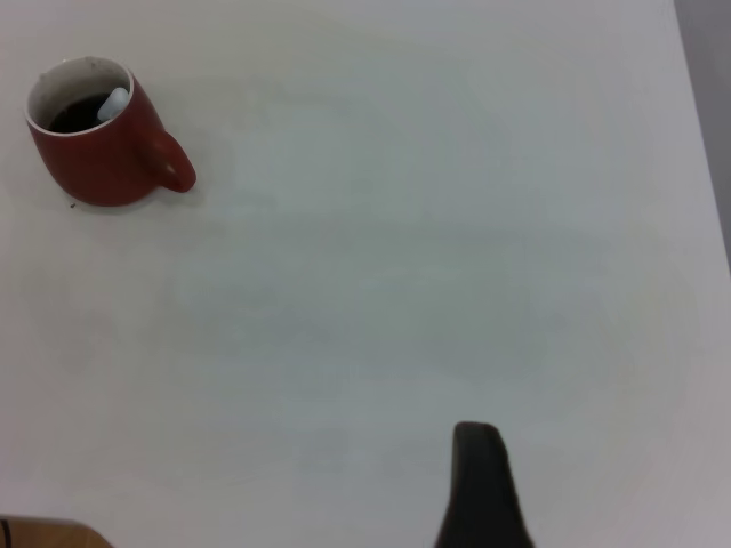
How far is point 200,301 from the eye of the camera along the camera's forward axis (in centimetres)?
53.4

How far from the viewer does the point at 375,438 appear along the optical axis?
48.2cm

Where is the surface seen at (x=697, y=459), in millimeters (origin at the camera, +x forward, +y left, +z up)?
(475, -229, -122)

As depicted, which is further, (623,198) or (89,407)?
(623,198)

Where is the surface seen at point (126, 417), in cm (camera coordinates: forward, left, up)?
(49.0, 16.3, -9.7)

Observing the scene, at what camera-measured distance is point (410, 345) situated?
1.692ft

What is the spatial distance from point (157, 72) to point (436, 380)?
39.0cm

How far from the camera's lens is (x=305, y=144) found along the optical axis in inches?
23.96

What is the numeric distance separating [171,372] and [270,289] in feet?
0.314

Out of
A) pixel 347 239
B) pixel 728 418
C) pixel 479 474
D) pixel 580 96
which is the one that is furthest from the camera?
pixel 580 96

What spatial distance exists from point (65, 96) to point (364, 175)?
24.8 centimetres

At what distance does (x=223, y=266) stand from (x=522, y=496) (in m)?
0.279

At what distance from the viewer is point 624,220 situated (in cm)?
56.9

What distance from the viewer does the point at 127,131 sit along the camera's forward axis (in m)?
0.516

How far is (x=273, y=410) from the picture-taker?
492mm

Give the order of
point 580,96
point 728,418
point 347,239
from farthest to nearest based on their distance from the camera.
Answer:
point 580,96 → point 347,239 → point 728,418

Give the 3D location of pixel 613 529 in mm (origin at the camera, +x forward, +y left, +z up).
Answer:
(453, -164, -161)

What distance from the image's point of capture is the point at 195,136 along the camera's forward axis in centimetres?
61.3

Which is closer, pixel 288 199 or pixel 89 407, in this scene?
pixel 89 407

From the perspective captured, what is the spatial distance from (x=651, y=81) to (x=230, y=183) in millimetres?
393

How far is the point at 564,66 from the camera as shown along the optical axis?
2.139 ft

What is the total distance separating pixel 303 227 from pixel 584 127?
265 millimetres

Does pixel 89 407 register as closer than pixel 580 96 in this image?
Yes
